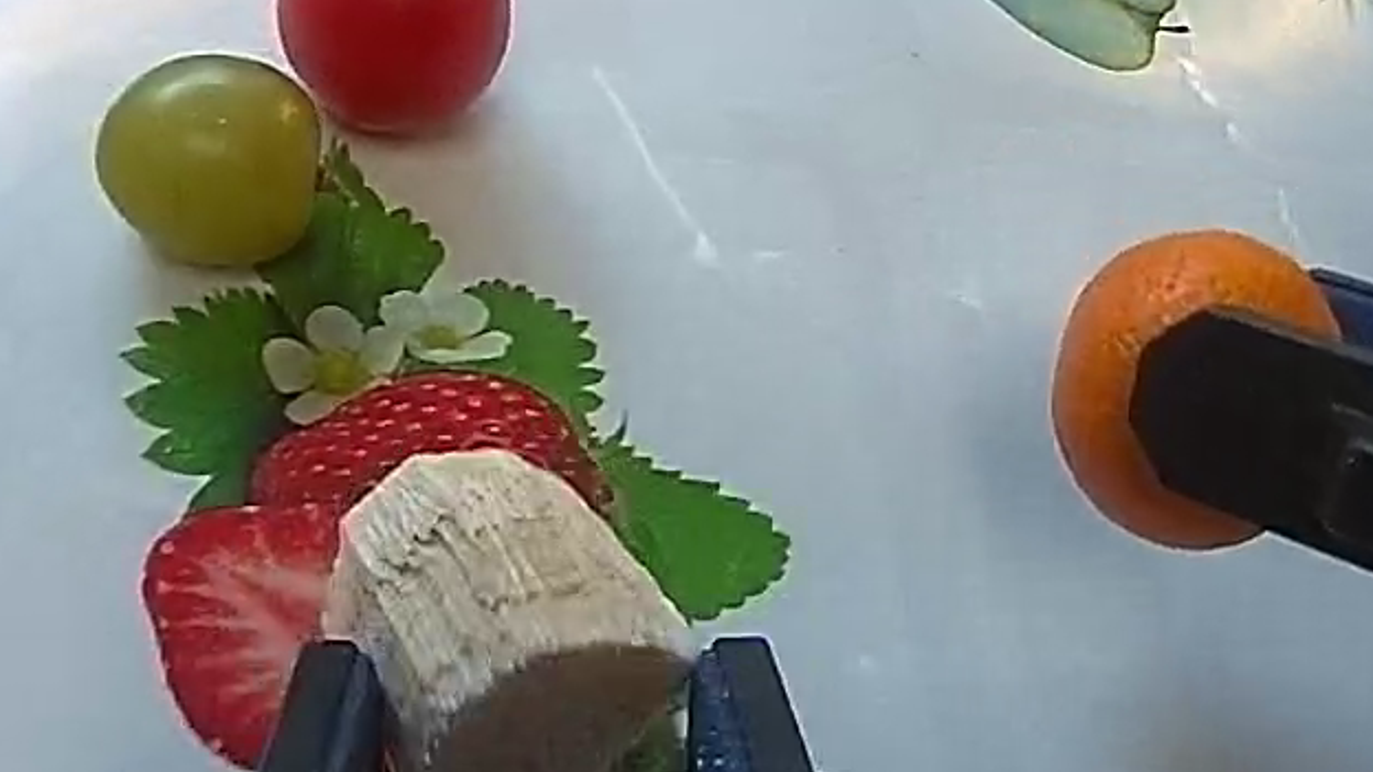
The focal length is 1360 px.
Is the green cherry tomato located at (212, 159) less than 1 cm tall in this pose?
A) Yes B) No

B)

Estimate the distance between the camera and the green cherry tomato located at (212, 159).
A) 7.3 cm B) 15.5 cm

B)

